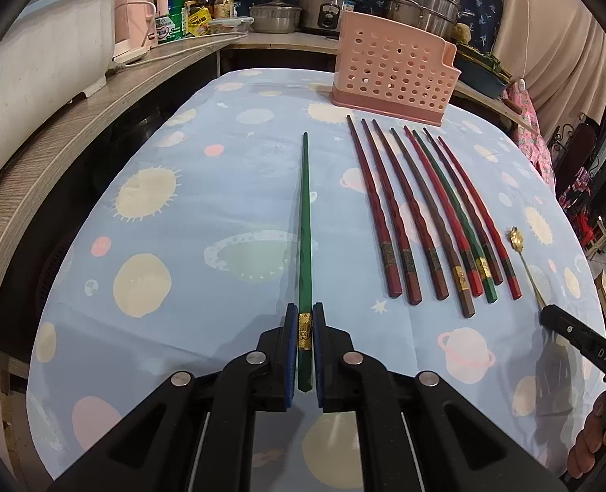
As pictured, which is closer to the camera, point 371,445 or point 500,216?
point 371,445

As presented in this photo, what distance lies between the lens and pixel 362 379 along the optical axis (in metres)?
0.062

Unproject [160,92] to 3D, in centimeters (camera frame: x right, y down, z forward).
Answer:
(-31.2, -33.4, 39.2)

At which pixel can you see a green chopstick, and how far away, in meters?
[305, 211], 0.176 meters

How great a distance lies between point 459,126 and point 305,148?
32.9cm

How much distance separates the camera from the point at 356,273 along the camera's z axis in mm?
155

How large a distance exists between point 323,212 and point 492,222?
6.97 inches

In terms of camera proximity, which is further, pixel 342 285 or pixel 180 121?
pixel 180 121

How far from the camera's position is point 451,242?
0.566ft

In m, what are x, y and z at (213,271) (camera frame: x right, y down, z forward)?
(-0.056, 0.016, 0.147)

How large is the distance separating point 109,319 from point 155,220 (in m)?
0.083

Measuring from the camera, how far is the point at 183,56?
276 millimetres

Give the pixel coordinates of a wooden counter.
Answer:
[64,119]

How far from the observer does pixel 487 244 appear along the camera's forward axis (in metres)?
0.176

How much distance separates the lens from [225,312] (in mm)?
133

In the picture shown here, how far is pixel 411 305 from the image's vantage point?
145 mm

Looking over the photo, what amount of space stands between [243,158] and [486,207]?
258 millimetres

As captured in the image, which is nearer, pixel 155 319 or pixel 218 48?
pixel 155 319

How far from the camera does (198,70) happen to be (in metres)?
0.442

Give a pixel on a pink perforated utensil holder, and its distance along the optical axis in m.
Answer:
(392, 75), 0.259 m
